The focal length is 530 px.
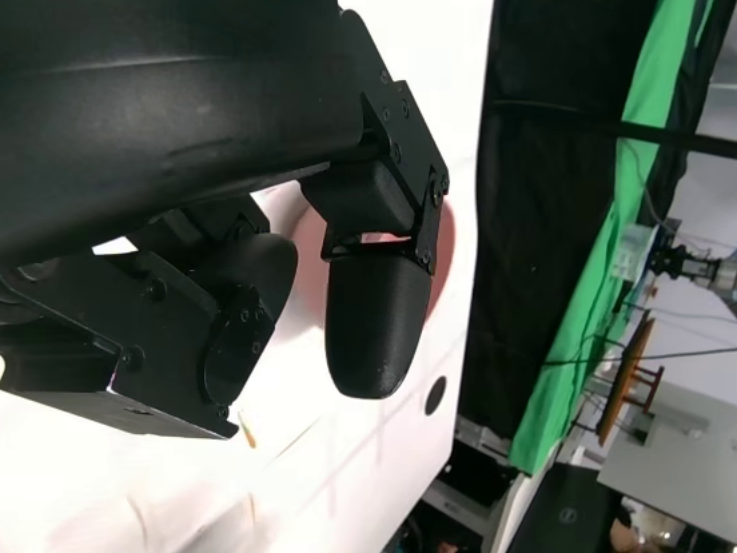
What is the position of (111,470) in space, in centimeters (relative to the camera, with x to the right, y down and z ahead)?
(-15.0, 11.3, 30.6)

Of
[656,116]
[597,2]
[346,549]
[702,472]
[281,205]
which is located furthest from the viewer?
[702,472]

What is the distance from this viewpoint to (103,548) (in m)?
0.32

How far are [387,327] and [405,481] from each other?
2.222 ft

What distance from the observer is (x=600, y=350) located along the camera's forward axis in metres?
1.27

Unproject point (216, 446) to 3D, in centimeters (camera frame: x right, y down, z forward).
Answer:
(-10.9, 12.2, 37.8)

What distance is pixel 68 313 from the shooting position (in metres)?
0.07

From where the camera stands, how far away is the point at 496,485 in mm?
1482

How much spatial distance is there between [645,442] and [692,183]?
2.476ft

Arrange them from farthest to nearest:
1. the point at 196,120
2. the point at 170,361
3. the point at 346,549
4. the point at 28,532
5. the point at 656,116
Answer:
1. the point at 656,116
2. the point at 346,549
3. the point at 28,532
4. the point at 170,361
5. the point at 196,120

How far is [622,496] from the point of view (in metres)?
1.44

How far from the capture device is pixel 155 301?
91mm

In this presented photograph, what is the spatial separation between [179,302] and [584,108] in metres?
0.86

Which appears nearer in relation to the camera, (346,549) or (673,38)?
(346,549)

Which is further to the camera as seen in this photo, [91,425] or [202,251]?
[91,425]

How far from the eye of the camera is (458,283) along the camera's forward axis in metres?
0.69

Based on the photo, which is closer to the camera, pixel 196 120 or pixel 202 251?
pixel 196 120

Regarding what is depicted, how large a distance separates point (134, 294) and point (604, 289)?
1070 mm

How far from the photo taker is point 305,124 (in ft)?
0.27

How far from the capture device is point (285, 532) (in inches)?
19.91

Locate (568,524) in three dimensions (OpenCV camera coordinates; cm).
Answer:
(54.2, 67.3, 141.4)

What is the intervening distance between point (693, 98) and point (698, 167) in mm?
486

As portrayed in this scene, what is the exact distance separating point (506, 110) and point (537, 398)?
58.0 centimetres
